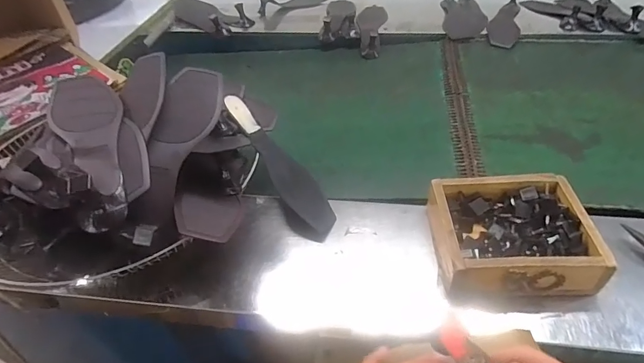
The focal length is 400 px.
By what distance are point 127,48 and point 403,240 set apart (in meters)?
0.870

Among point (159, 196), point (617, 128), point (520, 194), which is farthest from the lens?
point (617, 128)

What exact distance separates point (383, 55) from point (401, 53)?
0.148 ft

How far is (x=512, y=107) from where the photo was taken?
78.2cm

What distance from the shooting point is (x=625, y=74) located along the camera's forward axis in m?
0.854

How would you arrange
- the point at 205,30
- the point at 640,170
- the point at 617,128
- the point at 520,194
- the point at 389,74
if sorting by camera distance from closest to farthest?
1. the point at 520,194
2. the point at 640,170
3. the point at 617,128
4. the point at 389,74
5. the point at 205,30

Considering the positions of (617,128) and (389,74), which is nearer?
(617,128)

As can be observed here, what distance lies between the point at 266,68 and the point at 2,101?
0.539 meters

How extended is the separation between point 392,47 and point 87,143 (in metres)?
0.774

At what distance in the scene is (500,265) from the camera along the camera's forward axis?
0.447m

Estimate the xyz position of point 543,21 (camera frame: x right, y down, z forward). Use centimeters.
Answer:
(56.3, -40.6, 99.8)

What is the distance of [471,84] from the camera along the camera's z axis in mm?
841

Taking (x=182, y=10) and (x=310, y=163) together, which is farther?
(x=182, y=10)

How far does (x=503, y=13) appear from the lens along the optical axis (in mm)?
1033

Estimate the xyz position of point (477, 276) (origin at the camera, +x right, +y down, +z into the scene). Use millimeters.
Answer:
(176, 107, 451)

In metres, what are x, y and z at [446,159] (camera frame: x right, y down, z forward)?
(0.215, -0.038, 0.683)

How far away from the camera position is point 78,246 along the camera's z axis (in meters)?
0.481

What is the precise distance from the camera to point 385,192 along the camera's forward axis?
2.115ft

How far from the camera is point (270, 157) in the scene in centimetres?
59.5

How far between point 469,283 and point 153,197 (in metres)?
0.380

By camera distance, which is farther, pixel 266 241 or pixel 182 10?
pixel 182 10

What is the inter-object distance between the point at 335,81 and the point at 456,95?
0.269 m

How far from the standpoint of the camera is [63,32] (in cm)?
95.0
